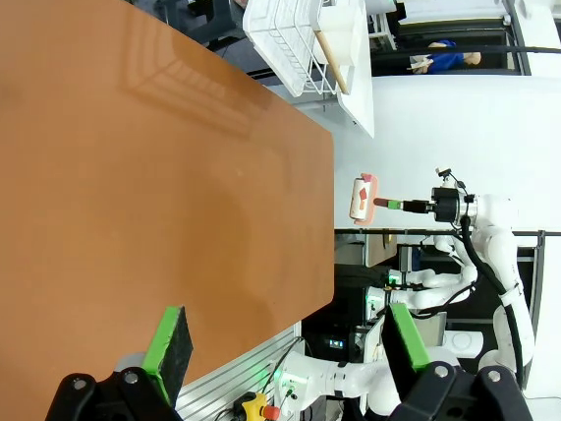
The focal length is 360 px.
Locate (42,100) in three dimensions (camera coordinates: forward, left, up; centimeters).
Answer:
(31.8, 26.1, 12.1)

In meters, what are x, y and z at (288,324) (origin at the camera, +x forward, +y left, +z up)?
(0.829, -0.019, -0.273)

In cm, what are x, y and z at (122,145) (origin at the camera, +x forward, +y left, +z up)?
(42.5, 20.5, 8.5)

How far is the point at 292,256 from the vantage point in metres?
0.858

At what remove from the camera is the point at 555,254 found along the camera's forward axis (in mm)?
2384

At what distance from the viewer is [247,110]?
69.2 cm

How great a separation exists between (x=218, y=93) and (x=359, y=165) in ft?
5.325

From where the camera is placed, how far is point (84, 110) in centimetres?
37.0

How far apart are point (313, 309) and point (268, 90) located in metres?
0.591

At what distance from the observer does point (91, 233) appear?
38.3 centimetres

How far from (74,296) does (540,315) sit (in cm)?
338.8

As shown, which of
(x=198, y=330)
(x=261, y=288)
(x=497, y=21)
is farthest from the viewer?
(x=497, y=21)

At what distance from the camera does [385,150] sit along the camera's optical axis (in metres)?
2.055

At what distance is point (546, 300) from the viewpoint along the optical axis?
2.427 metres

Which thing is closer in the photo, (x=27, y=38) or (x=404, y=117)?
(x=27, y=38)

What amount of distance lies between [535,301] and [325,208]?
272.2 centimetres

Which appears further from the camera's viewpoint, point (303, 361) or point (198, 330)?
point (303, 361)

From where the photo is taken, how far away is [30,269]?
12.07 inches

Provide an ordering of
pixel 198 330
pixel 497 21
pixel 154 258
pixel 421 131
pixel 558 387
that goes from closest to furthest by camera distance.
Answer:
pixel 154 258 < pixel 198 330 < pixel 421 131 < pixel 558 387 < pixel 497 21

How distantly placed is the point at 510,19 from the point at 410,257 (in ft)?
8.758

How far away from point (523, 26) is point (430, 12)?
3.176 ft

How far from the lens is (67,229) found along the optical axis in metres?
0.352

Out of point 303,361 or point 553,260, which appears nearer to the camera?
point 303,361
